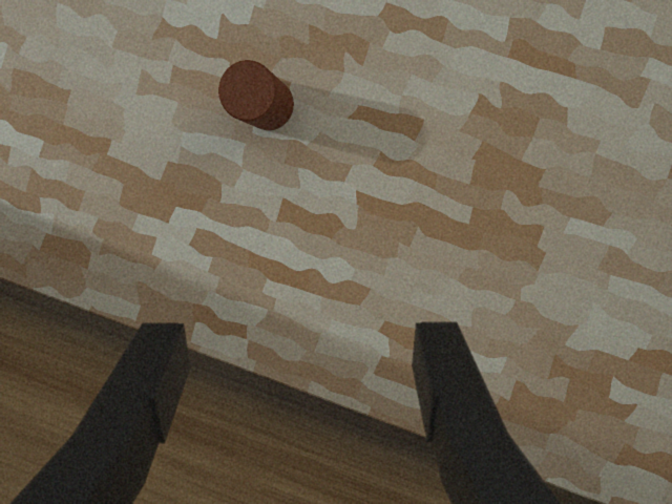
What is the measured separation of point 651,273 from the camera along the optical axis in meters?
0.331

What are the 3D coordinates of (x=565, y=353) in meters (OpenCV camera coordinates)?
(0.148, 0.065, 0.343)

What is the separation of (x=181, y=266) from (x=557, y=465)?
0.285 meters

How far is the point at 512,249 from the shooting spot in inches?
13.36

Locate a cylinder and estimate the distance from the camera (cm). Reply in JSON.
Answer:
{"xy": [255, 96], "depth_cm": 29.7}

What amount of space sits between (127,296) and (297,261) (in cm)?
12.5

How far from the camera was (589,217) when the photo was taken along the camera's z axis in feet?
1.088

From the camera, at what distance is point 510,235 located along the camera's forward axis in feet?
1.111

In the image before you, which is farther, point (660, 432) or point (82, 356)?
point (82, 356)

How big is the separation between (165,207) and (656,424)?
35.2 cm

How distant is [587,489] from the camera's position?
35.2 cm

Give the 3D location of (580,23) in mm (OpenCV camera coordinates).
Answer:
(146, -137, 319)

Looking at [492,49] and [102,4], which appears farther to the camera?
[102,4]

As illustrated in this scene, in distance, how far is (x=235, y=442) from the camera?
329mm

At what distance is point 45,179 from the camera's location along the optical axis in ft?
1.221

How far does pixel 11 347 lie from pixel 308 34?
28.2 centimetres

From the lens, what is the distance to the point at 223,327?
36.9 centimetres
